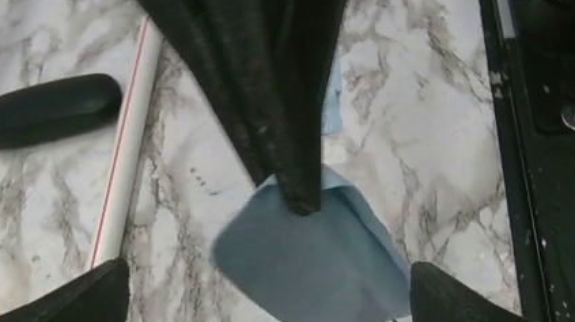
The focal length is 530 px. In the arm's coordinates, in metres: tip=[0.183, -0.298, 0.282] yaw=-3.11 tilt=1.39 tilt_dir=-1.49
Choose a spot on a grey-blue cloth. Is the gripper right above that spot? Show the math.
Grey-blue cloth: at (329, 272)
Going straight down, the gripper lands at: (270, 278)
Gap right in the picture ≈ 0.015 m
Gap up in the picture ≈ 0.006 m
Picture right, in the arm's axes = (cos(yaw), sin(yaw)) = (cos(-3.11), sin(-3.11)) = (-1.000, -0.032)
Picture up, in the arm's axes = (-sin(yaw), cos(yaw)) = (0.032, -1.000)
Move = gap right × picture right + gap up × picture up = 0.015 × (-1.000, -0.032) + 0.006 × (0.032, -1.000) = (-0.015, -0.006) m
Goal = tip + move = (0.183, -0.298) + (-0.015, -0.006) = (0.168, -0.304) m
Length of the move = √((-0.015)² + (-0.006)²) = 0.016 m
Lined up (within 0.02 m)? 0.016 < 0.02, so yes
